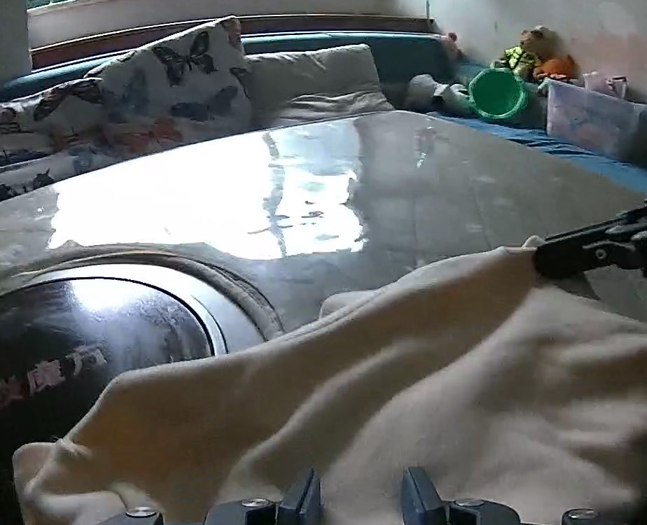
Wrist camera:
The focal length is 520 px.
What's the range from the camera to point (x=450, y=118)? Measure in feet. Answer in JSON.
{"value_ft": 7}
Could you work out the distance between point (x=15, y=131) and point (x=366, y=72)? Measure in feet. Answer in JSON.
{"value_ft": 5}
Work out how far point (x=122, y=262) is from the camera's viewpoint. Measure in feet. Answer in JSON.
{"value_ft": 1}
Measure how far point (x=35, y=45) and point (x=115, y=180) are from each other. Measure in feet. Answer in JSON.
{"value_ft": 7}
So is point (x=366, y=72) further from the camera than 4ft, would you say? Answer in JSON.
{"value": true}
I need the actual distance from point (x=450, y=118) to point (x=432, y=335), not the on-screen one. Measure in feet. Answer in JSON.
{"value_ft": 7}
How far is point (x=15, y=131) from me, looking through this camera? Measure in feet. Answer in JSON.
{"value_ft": 5}
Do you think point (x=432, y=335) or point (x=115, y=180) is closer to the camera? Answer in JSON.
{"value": "point (x=432, y=335)"}
